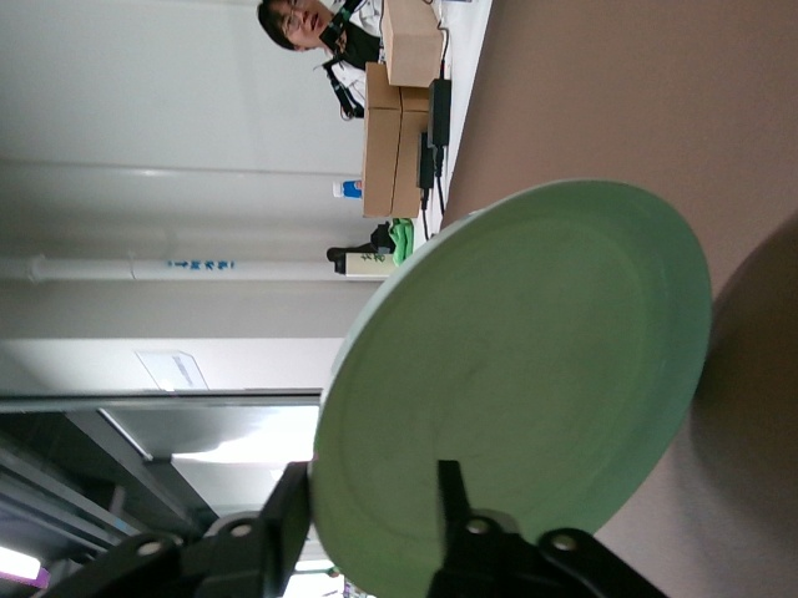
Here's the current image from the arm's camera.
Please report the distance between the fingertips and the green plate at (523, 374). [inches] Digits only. 2.7
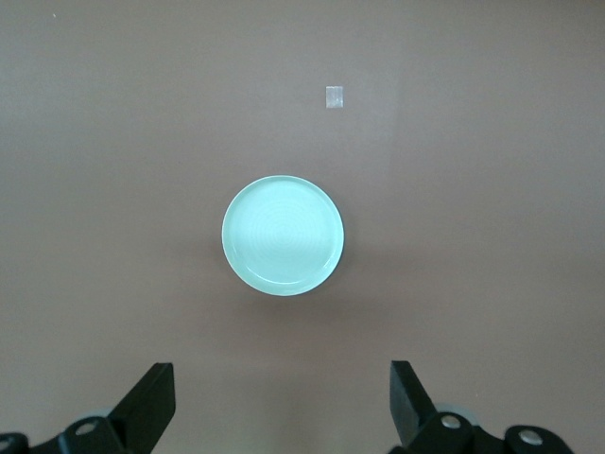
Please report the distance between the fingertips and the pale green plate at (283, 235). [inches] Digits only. 16.0
